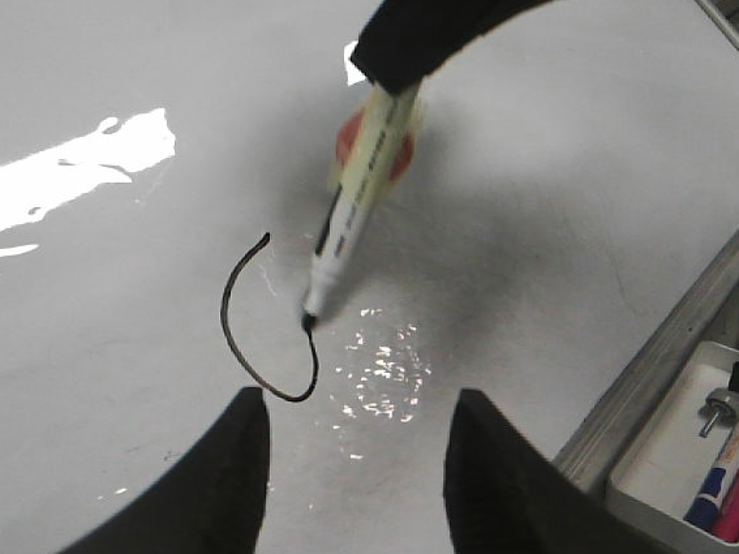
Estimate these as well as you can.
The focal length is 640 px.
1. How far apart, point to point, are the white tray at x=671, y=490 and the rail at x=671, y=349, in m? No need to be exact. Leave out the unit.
0.17
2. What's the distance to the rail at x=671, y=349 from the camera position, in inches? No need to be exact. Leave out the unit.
14
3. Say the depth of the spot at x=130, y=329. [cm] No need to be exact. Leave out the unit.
22
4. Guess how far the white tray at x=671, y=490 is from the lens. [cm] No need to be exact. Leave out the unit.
47
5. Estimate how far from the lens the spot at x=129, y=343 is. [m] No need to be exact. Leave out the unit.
0.22
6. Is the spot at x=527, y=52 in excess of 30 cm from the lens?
yes
